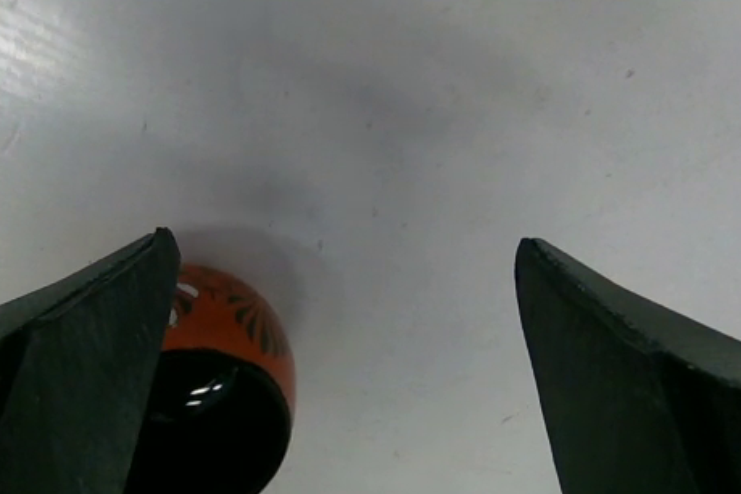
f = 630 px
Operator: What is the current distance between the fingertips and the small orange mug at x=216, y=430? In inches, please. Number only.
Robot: 4.7
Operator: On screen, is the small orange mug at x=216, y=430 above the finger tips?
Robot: no
